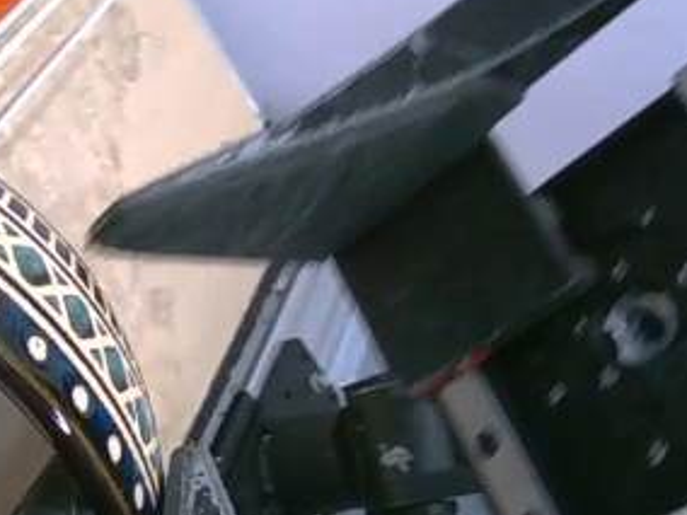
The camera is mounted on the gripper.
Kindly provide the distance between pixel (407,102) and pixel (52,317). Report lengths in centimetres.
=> 11.0 cm
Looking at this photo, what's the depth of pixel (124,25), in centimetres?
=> 66.9 cm
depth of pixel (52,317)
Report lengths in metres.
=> 0.113 m
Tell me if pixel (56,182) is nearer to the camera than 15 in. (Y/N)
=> N
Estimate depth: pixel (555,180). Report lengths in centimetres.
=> 24.0 cm
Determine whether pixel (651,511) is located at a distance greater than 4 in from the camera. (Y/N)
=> Y
